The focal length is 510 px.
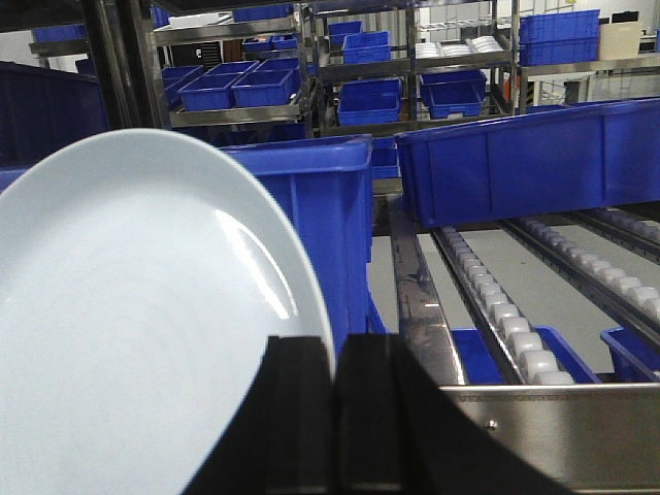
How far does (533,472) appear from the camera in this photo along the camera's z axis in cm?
6.9

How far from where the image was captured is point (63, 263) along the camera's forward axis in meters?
0.18

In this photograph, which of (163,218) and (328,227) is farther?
(328,227)

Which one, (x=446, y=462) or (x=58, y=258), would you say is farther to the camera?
(x=58, y=258)

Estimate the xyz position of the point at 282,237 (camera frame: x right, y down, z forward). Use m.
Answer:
(-0.015, 0.002, 0.157)

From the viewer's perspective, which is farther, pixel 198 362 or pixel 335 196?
pixel 335 196

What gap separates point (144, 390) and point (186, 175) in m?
0.07

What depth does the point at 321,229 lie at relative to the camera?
30.8cm

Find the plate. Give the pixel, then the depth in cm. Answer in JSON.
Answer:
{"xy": [134, 340], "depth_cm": 16.6}

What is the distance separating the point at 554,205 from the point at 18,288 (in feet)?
2.87

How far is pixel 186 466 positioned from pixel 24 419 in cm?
5.8

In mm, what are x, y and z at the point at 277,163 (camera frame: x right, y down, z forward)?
(-29, -38, 287)

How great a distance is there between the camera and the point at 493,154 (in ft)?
2.90

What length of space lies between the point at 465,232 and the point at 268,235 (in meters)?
0.81

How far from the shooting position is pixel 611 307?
0.55 metres

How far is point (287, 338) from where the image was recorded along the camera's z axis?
0.11 meters

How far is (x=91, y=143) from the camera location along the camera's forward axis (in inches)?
6.47

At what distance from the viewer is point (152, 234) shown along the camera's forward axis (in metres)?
0.17
